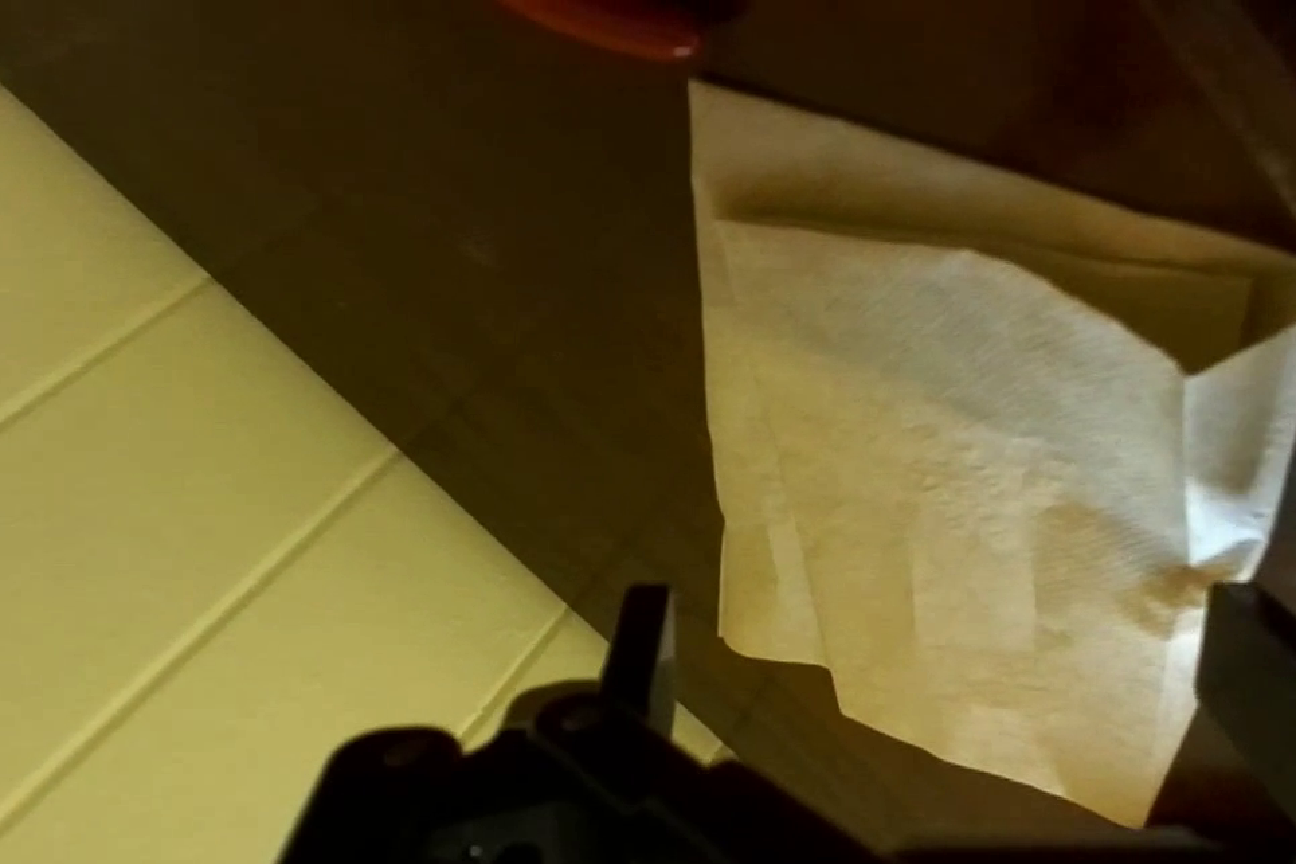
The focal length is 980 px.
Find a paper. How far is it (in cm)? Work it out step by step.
Position in the image: (1005, 421)
Edges: (707, 390), (1258, 554)
Apparent span = √((1258 - 707)² + (554 - 390)²) = 575 px
Physical span ≈ 11.0 cm
Distance from the camera = focal length × physical span / apparent span = 980 × 11.0 / 575 = 18.7 cm
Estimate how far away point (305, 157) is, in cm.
24.0
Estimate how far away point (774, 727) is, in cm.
32.7
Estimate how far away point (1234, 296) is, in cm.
13.8
